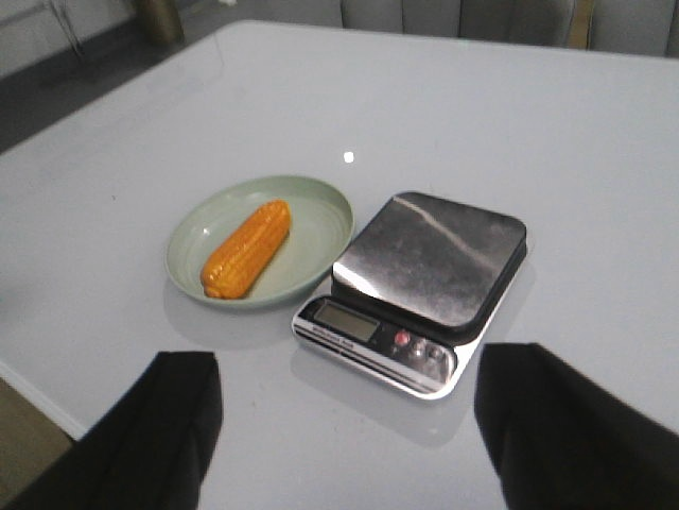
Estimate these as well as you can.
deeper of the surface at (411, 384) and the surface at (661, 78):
the surface at (661, 78)
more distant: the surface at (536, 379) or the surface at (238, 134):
the surface at (238, 134)
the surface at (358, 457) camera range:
37 cm
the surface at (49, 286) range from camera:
57 cm
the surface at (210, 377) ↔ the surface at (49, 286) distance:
55 cm
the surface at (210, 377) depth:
10 cm
